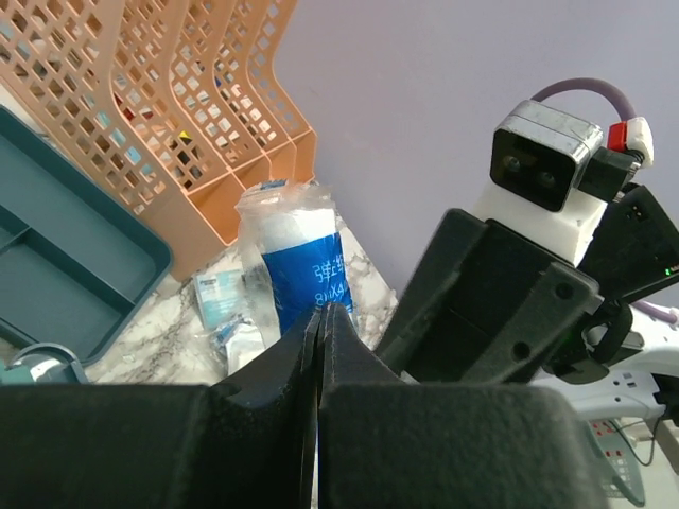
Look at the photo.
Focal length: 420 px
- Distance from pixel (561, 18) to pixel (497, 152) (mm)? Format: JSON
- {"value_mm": 540}
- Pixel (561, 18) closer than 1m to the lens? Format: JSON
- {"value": true}
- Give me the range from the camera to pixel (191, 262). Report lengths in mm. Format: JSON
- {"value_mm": 428}
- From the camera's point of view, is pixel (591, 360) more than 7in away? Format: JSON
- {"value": true}
